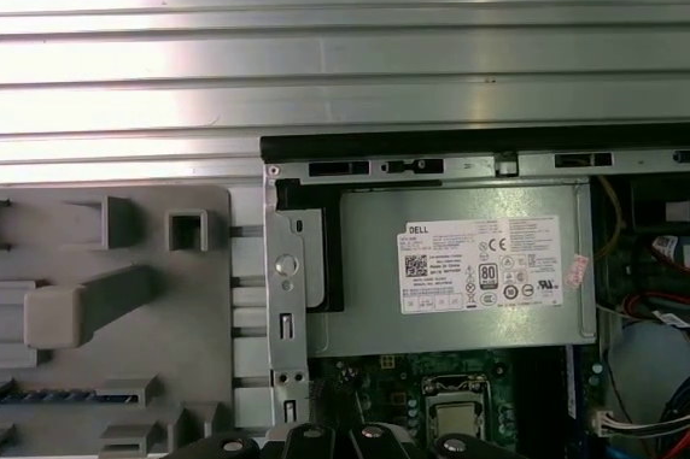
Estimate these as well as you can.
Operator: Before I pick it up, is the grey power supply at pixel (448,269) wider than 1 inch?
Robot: yes
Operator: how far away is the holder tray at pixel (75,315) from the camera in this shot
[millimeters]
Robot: The camera is 232 millimeters from the holder tray at pixel (75,315).
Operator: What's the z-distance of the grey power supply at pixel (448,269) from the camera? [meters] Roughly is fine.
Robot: About 0.22 meters.
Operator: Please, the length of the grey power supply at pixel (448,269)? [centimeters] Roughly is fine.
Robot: I'd put the grey power supply at pixel (448,269) at 11 centimeters.
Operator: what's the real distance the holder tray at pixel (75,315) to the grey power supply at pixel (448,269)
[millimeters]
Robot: About 181 millimeters.
